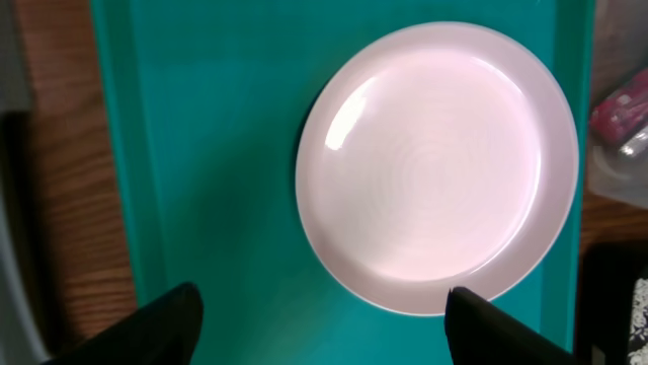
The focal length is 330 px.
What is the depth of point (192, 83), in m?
0.202
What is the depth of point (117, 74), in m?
0.189
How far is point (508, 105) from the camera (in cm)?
21.6
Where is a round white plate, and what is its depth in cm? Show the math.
Position in the image: (437, 157)
Edge pixels: (298, 208), (573, 126)
Span in pixels = √((573 − 298)² + (208 − 126)²) = 287 px
Physical span ≈ 18.3 cm
Depth = focal length × physical span / span in pixels = 330 × 18.3 / 287 = 21.0 cm
